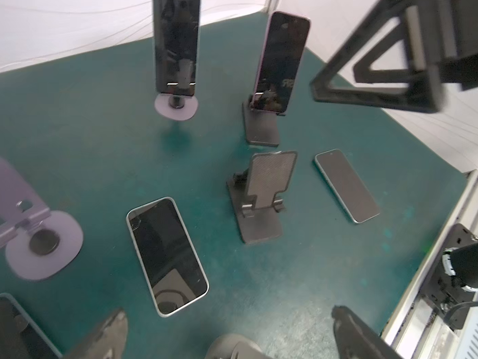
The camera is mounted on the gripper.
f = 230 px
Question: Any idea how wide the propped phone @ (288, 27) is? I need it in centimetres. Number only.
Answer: 7.0

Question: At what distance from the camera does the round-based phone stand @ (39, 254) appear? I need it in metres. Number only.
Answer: 0.295

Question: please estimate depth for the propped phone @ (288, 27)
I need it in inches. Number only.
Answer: 14.6

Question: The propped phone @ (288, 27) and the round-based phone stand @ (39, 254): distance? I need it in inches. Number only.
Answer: 18.7

